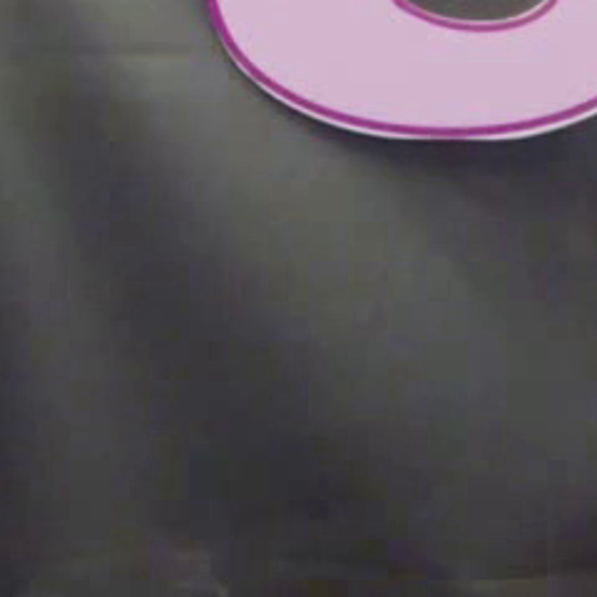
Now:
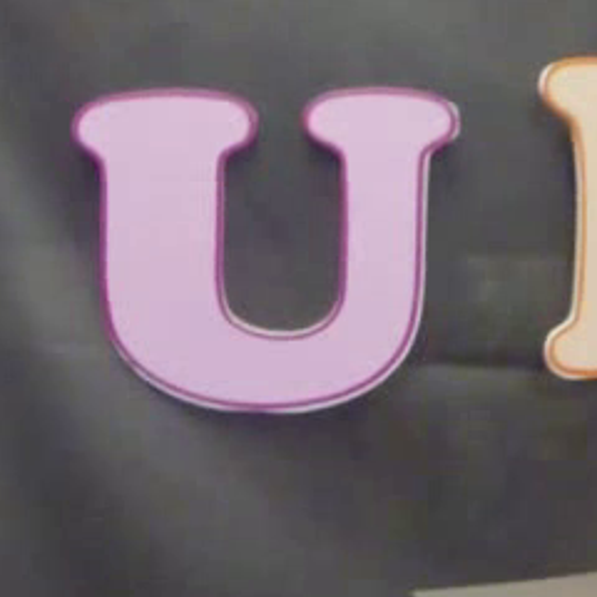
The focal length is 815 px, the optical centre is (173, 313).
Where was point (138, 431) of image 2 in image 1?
[272, 180]
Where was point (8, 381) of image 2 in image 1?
[74, 113]
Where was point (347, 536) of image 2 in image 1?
[585, 329]
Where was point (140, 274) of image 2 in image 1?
out of view
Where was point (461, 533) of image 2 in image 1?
out of view
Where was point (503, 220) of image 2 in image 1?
out of view
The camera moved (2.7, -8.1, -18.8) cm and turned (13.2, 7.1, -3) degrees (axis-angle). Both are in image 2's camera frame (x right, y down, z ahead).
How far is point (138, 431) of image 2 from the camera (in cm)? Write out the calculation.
In image 1: (272, 180)
Lens distortion: too large to triangulate
Estimated depth ≈ 56.8 cm
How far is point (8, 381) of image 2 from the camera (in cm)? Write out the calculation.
In image 1: (74, 113)
Lens distortion: too large to triangulate
Estimated depth ≈ 57.0 cm
